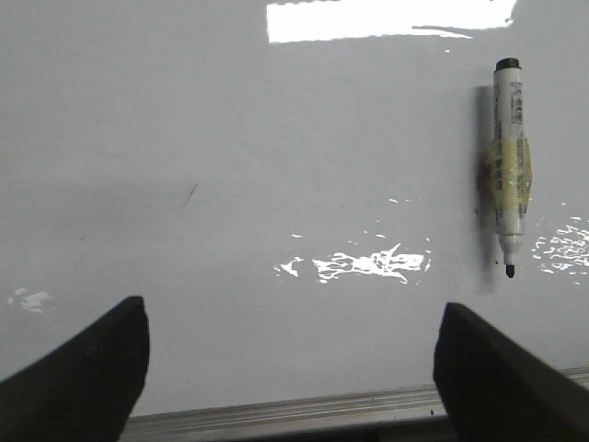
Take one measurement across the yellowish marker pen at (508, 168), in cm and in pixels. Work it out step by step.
Actual size ~ 12.3 cm
Endpoints: (503, 59), (514, 265)
Size in the image = sqrt((514 - 503)**2 + (265 - 59)**2) = 206 px
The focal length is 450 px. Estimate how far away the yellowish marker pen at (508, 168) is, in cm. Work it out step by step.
Distance from the camera = focal length * actual size / size in the image = 450 * 12.3 / 206 = 26.9 cm
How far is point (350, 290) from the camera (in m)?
0.28
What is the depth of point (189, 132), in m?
0.28
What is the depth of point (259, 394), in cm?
27.0
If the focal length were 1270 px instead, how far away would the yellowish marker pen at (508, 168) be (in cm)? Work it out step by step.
Distance from the camera = focal length * actual size / size in the image = 1270 * 12.3 / 206 = 75.8 cm
